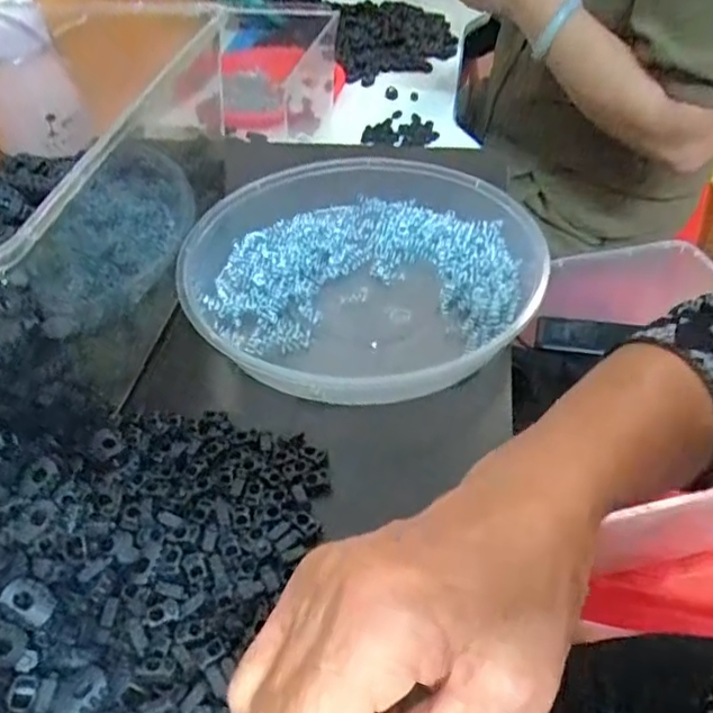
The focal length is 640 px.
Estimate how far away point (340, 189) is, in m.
0.41
